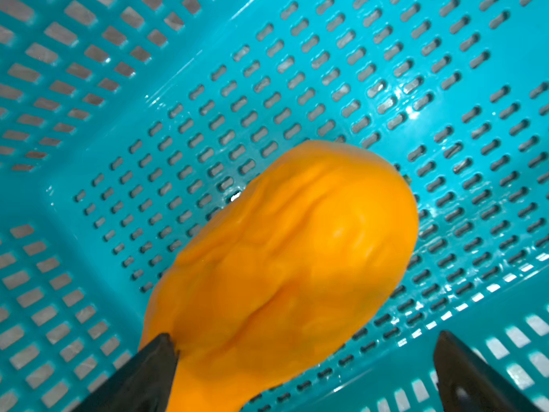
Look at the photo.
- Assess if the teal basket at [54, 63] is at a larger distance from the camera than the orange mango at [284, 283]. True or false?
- true
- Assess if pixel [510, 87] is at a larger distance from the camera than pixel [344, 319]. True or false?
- true
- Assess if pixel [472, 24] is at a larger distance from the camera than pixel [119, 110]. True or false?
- false
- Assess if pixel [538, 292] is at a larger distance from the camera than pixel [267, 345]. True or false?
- true
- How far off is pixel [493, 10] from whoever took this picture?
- Pixel [493, 10] is at a depth of 10.9 centimetres.
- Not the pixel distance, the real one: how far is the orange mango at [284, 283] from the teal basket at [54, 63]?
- The real-world distance between the orange mango at [284, 283] and the teal basket at [54, 63] is approximately 12.0 centimetres.
